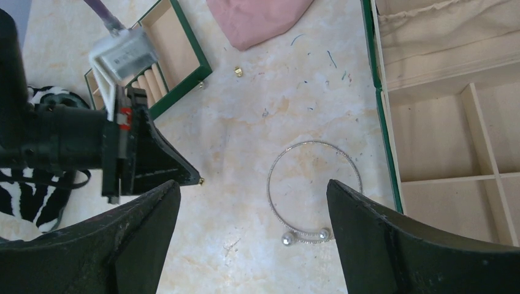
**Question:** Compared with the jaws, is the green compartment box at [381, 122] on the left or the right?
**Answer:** Right.

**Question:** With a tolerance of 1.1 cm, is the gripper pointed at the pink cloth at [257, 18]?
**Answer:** No.

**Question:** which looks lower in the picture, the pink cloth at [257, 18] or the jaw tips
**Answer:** The jaw tips.

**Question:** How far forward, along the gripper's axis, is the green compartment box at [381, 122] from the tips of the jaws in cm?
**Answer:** About 8.2 cm.

